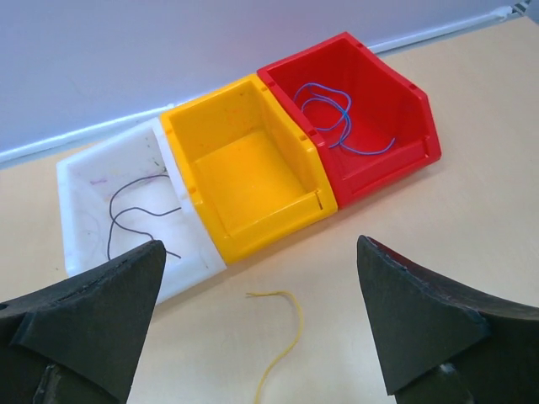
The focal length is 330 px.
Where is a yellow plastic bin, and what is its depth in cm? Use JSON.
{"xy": [253, 172], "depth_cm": 39.7}
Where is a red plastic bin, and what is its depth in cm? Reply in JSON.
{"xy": [390, 108], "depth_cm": 36.3}
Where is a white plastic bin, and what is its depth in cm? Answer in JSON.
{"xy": [93, 174], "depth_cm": 37.2}
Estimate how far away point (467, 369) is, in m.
0.066
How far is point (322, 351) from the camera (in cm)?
28.6
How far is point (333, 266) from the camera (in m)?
0.325
